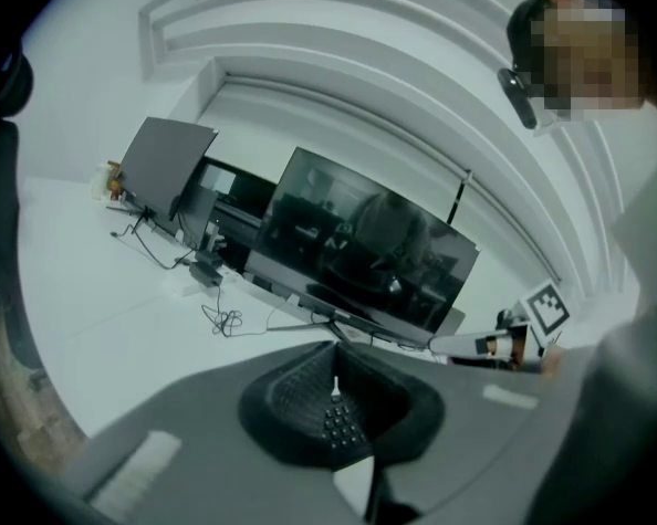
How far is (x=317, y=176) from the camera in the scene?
399mm

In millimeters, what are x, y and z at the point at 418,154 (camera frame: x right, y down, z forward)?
(523, -633, 793)

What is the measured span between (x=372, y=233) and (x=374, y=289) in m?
0.149

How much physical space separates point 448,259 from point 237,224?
105.1cm

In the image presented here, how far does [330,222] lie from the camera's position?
16.41 inches

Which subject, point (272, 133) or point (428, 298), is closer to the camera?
point (428, 298)

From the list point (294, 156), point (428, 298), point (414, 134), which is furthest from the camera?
point (414, 134)

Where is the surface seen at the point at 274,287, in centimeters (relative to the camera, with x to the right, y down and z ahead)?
(-19.5, 9.3, 58.8)

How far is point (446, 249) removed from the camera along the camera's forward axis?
0.416m

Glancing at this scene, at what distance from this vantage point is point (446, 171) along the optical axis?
0.805 m

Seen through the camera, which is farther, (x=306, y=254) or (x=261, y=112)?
(x=261, y=112)

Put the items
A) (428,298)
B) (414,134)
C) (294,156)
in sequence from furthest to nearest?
(414,134) > (428,298) > (294,156)

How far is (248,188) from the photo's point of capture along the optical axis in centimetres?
89.1

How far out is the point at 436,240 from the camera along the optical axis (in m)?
0.414

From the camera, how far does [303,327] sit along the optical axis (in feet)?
1.600

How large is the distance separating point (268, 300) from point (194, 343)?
0.304 m

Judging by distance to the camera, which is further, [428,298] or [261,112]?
[261,112]

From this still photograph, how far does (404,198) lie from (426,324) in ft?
1.245

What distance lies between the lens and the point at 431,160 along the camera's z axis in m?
0.797

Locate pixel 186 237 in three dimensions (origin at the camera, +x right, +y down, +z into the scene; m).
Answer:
(-0.581, -0.101, 0.562)

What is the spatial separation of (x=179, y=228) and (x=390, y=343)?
990 millimetres

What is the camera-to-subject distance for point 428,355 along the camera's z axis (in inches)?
23.97

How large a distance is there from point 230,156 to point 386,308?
3.663ft
